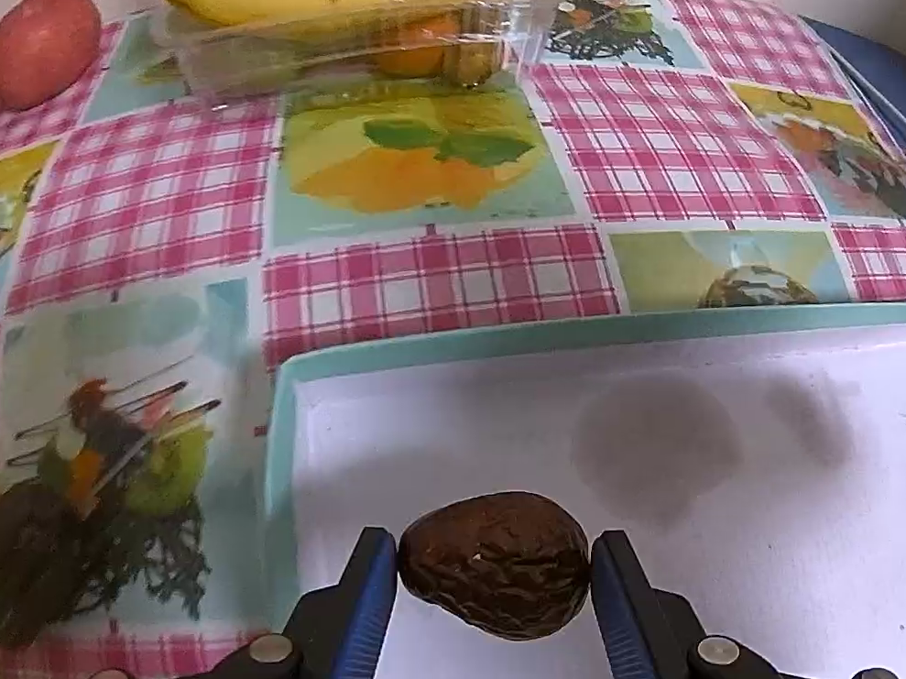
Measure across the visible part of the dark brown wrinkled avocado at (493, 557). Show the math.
True span ≈ 3.0 cm
Endpoints: (493, 493), (493, 634)
Span in pixels = 634 - 493 = 141 px
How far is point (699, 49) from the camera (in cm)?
27.2
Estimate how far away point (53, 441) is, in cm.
15.1
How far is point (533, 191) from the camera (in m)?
0.199
